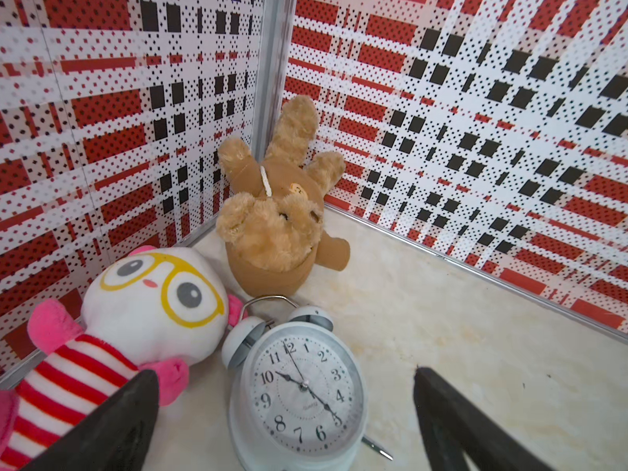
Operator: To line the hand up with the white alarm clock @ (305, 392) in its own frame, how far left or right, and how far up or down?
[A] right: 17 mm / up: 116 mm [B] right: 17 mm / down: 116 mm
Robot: B
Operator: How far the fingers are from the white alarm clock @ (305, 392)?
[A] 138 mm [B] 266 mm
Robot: A
